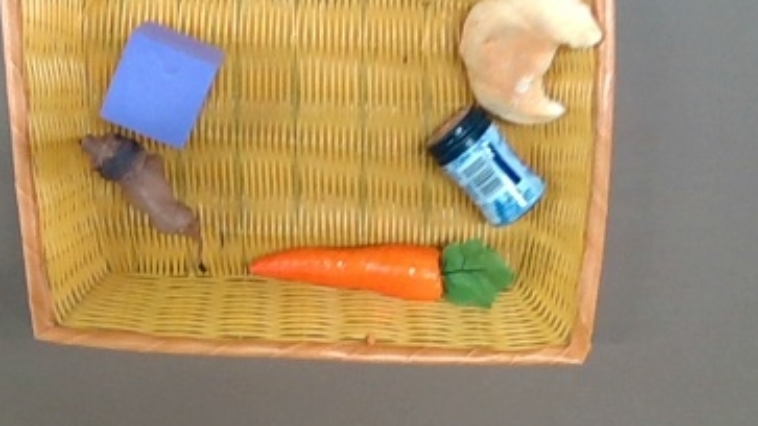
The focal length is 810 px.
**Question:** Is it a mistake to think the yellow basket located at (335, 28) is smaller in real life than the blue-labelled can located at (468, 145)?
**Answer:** yes

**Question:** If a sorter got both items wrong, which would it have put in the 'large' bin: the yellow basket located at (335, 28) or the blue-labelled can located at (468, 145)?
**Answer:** the blue-labelled can

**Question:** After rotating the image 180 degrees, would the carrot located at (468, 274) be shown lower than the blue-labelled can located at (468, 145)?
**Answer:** no

